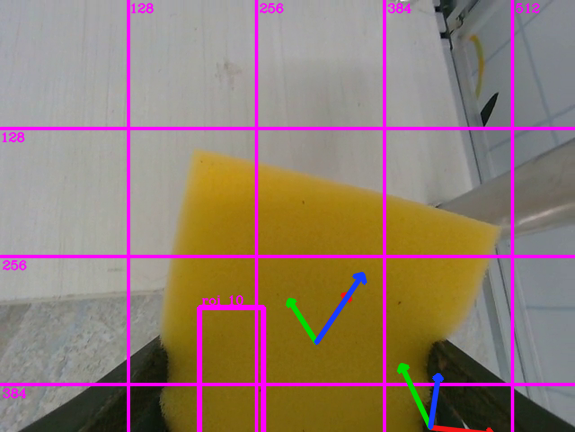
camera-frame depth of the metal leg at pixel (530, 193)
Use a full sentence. The z-distance from the camera to the metal leg at pixel (530, 193) is 126 millimeters.
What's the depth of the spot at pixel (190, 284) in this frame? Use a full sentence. Looking through the camera, the spot at pixel (190, 284) is about 75 millimeters away.
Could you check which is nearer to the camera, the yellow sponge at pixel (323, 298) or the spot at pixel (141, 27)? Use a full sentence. Checking the yellow sponge at pixel (323, 298) against the spot at pixel (141, 27), the one with less depth is the yellow sponge at pixel (323, 298).
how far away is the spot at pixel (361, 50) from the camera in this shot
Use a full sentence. The spot at pixel (361, 50) has a depth from the camera of 202 millimeters.
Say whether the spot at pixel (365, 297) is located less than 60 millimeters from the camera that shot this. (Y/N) N
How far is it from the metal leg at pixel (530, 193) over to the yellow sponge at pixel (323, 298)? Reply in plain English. Straight-line distance, the metal leg at pixel (530, 193) to the yellow sponge at pixel (323, 298): 96 millimeters.
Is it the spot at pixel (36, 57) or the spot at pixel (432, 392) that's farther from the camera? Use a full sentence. In terms of distance to the camera, between the spot at pixel (36, 57) and the spot at pixel (432, 392) the larger belongs to the spot at pixel (36, 57).
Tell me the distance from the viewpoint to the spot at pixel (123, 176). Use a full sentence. The range from the camera to the spot at pixel (123, 176) is 160 millimeters.
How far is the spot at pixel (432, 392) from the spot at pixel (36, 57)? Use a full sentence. A string stretched from the spot at pixel (432, 392) to the spot at pixel (36, 57) would measure 211 millimeters.
